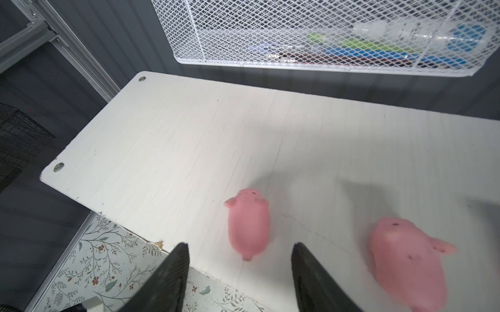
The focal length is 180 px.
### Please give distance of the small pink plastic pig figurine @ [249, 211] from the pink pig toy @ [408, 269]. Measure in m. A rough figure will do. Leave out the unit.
0.09

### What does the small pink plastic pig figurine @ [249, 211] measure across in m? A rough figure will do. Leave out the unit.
0.03

